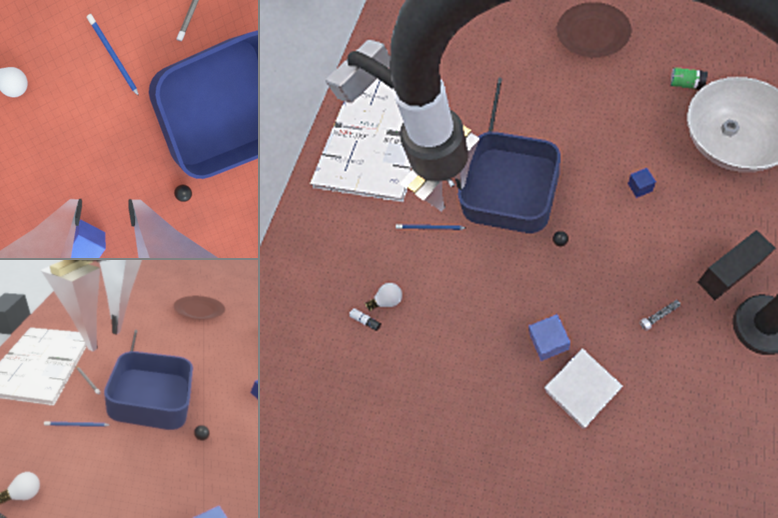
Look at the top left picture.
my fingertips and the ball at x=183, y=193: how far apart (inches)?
9.7 inches

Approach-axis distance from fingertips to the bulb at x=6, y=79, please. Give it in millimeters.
189 millimeters

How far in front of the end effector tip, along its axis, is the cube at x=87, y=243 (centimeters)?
17.5 centimeters

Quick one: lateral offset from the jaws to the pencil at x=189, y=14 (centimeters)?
Right by 10.5 centimeters

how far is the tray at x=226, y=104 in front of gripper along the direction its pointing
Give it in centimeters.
22.7 centimeters

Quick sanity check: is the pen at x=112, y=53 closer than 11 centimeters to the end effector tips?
Nope

